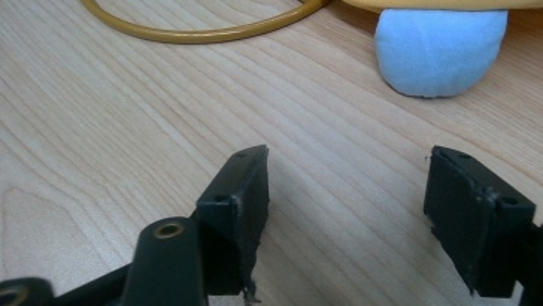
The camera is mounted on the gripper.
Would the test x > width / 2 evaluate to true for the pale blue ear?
yes
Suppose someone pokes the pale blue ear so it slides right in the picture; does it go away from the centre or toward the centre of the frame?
away from the centre
